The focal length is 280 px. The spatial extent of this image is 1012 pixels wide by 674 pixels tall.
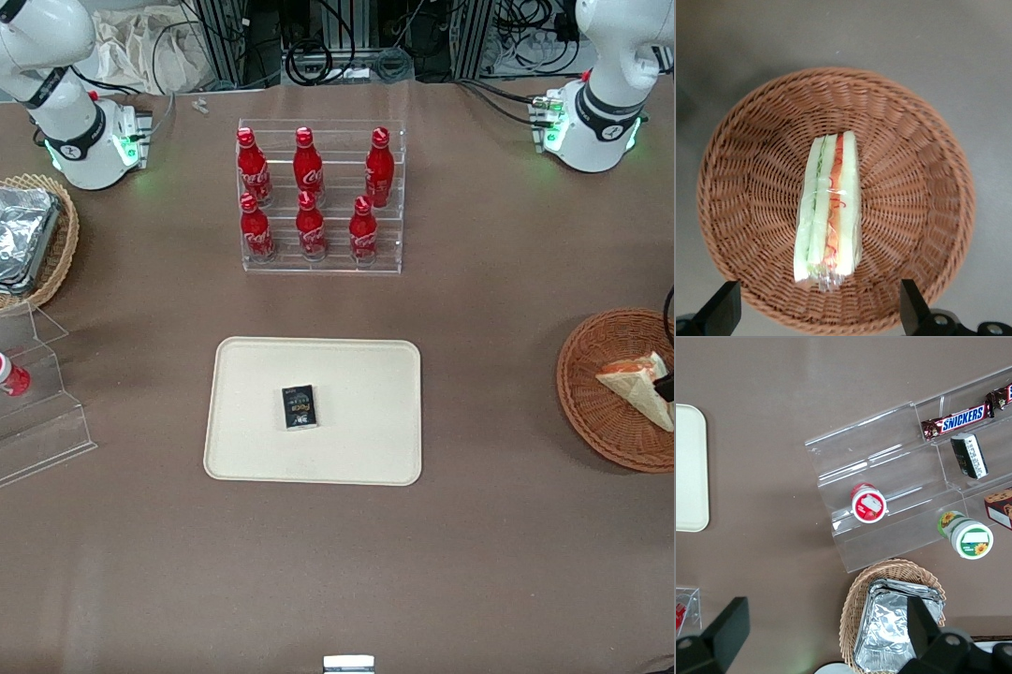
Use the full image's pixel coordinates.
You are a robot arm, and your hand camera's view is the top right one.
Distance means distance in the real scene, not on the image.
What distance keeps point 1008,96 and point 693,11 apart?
374 millimetres

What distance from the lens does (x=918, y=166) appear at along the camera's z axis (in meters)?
0.317

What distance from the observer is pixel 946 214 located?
11.60 inches

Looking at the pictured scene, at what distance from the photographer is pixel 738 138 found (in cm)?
30.0

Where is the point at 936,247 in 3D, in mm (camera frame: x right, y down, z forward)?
(103, 88, 302)

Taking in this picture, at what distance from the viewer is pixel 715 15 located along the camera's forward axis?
13.07 inches

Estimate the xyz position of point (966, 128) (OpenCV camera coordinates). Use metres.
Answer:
(0.142, -0.046, 0.317)

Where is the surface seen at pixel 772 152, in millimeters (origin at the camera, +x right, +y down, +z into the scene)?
(-83, -18, 327)

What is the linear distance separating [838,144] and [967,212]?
14.9 centimetres

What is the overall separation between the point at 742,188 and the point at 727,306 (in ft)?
0.714

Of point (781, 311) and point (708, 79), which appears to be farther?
point (708, 79)

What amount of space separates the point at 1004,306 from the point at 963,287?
5.9 cm

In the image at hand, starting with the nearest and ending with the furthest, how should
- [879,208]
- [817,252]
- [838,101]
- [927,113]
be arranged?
[817,252]
[927,113]
[838,101]
[879,208]

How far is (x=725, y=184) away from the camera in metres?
0.312

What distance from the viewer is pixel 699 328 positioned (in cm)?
10.3

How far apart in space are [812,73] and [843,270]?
182 millimetres

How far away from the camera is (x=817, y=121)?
0.316 m

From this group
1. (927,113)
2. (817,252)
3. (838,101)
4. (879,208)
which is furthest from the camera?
(879,208)

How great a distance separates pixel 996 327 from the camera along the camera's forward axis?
3.73 inches

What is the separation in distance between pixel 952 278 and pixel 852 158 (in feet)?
0.539

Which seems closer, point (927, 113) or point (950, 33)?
point (927, 113)

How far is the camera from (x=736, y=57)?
0.336 metres

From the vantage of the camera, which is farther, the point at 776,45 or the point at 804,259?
the point at 776,45
